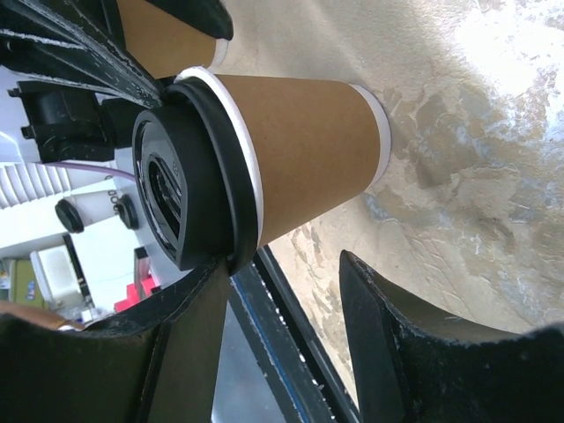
Which is farther away in this picture, the surface at (94,15) or the surface at (112,324)? Answer: The surface at (94,15).
If you measured from the camera, would the surface at (529,256) or the surface at (213,66) be closer? Answer: The surface at (529,256).
Could you estimate how far the surface at (243,178) is from the camera, in centimeters? Answer: 12.3 cm.
Between the surface at (112,324) and the surface at (443,391), how far is it, in centimeters? Answer: 6.4 cm.
dist the surface at (246,256) to the surface at (529,256), in centimeters? Answer: 11.6 cm.
